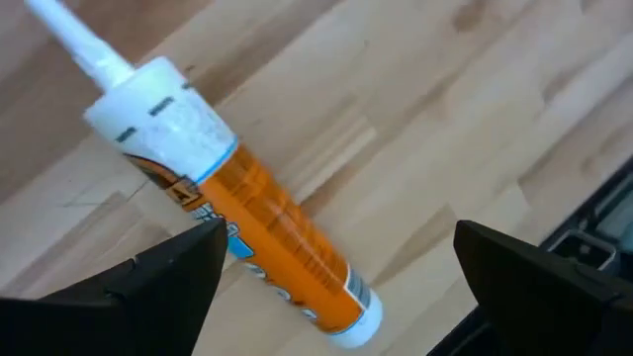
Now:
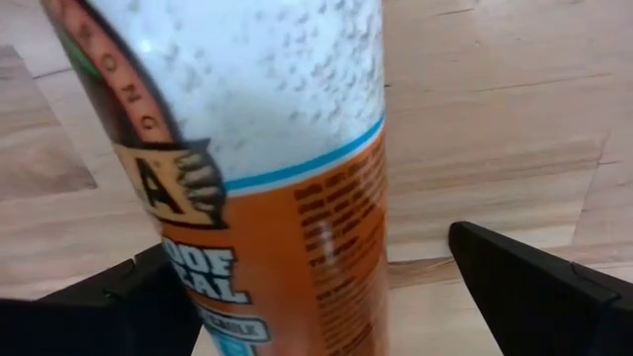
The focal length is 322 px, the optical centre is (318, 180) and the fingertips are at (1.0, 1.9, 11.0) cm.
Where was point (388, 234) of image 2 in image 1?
[284, 184]
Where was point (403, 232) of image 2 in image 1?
[296, 184]
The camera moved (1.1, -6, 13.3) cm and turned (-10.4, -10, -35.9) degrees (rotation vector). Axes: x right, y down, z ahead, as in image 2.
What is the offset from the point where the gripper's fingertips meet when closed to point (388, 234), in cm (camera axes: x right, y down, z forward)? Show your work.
Match in image 1: (284, 184)
Lens distortion: small
With the camera's turn undone = (284, 184) rotated by (10.4, 10, 35.9) degrees = (359, 125)
Disparity in y = 125 - 234 = -109 px
Pixels from centre = 125 - 180 = -55 px
Depth = (focal length * move down - pixels from centre * move ahead) / disparity = (322 * (-6) - (-55) * 13.3) / (-109) = (-1932 - (-731.5)) / (-109) = -1200.5 / (-109) = 11.0 cm
Right of the camera = (x - centre x) * depth / focal length = (388 - 318) * 11.0 / 322 = 2.4 cm
Down from the camera = (y - centre y) * depth / focal length = (234 - 180) * 11.0 / 322 = 1.8 cm
From the fingertips = (right, down, depth) - fingertips = (2.4, 1.8, 11.0) - (1.0, 1.9, 11.0) = (1.4, -0.1, 0.0) cm
If I closed now, would that point be between the fingertips? yes
